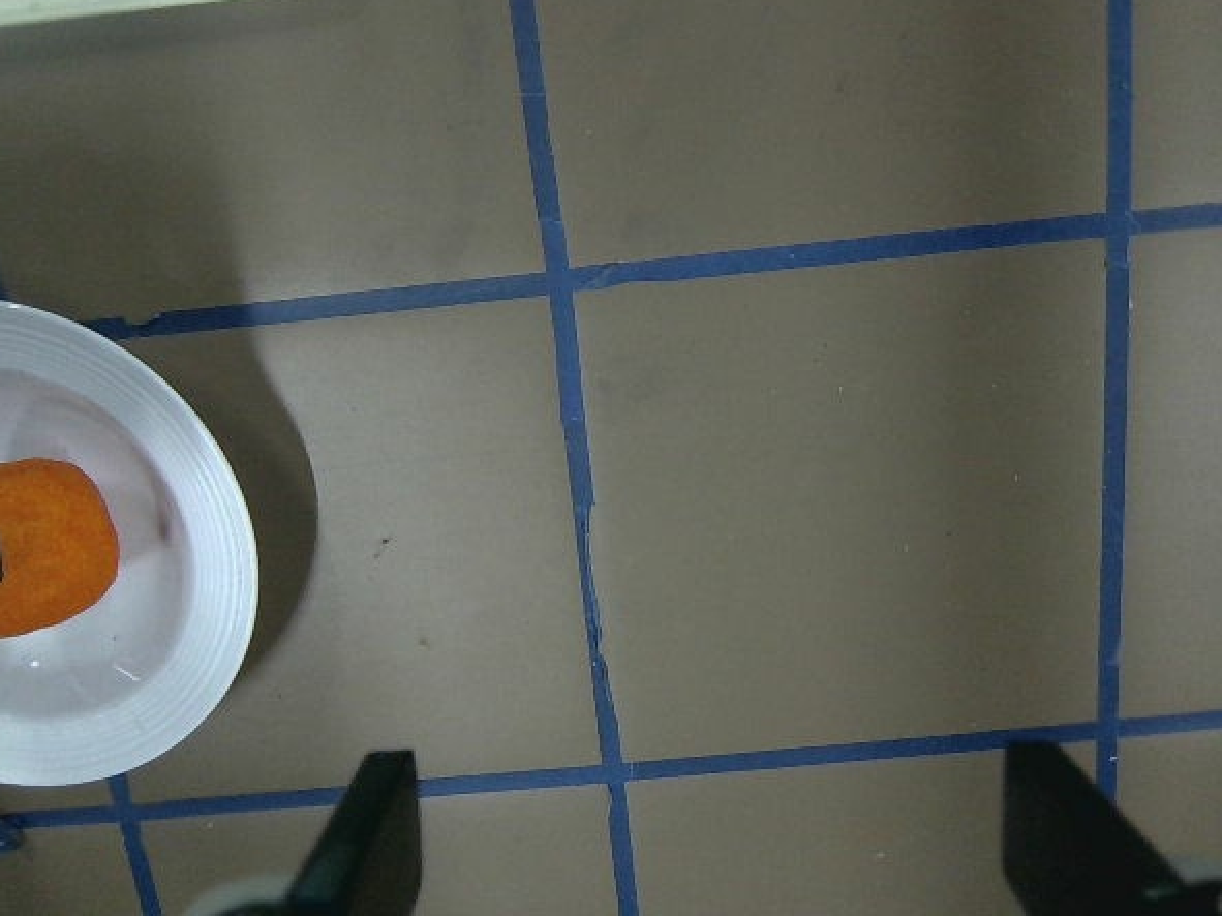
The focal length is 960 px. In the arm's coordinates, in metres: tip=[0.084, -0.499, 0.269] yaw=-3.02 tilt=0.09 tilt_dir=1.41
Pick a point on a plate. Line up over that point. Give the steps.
Plate: at (87, 697)
Where the gripper would land: (676, 442)
Offset right in the picture ≈ -0.271 m
Offset up in the picture ≈ -0.113 m
Picture right, in the arm's axes = (cos(yaw), sin(yaw)) = (cos(-3.02), sin(-3.02)) = (-0.993, -0.121)
Picture up, in the arm's axes = (-sin(yaw), cos(yaw)) = (0.121, -0.993)
Move = offset right × picture right + offset up × picture up = -0.271 × (-0.993, -0.121) + (-0.113) × (0.121, -0.993) = (0.255, 0.145) m
Goal = tip + move = (0.084, -0.499) + (0.255, 0.145) = (0.339, -0.354) m
Length of the move = √(0.255² + 0.145²) = 0.293 m
Lined up already (within 0.02 m)? 0.293 ≥ 0.02, so no
